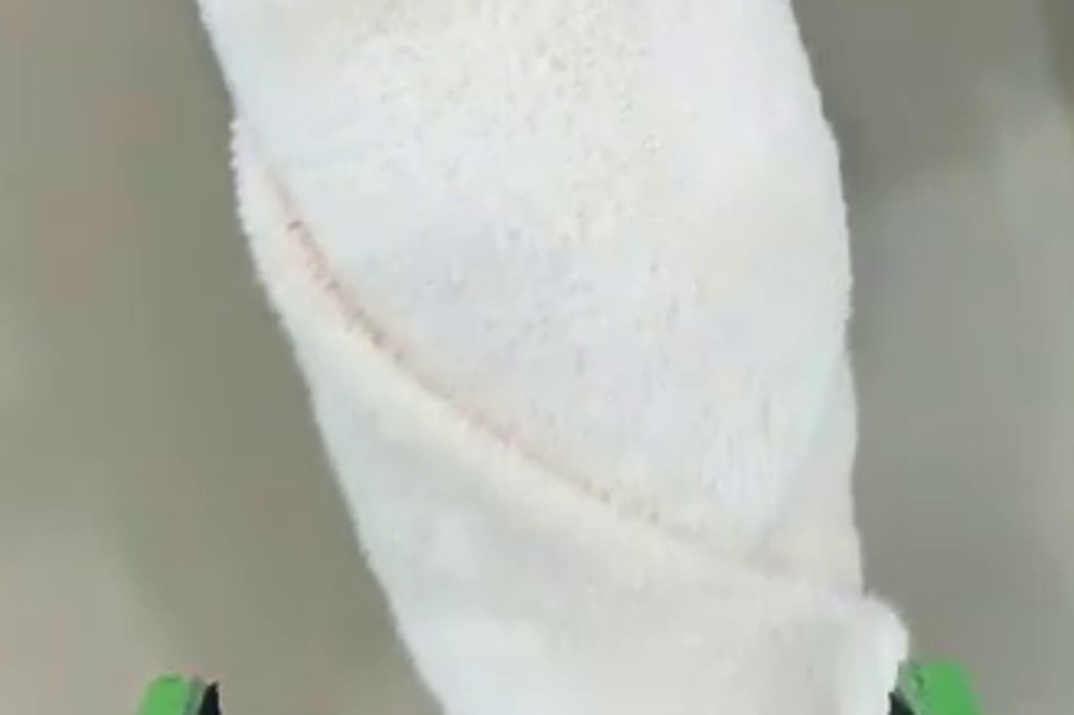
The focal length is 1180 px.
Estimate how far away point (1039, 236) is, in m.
0.223
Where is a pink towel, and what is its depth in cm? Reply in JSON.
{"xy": [543, 390], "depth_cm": 13.9}
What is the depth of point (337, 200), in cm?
13.3
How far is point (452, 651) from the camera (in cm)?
15.8
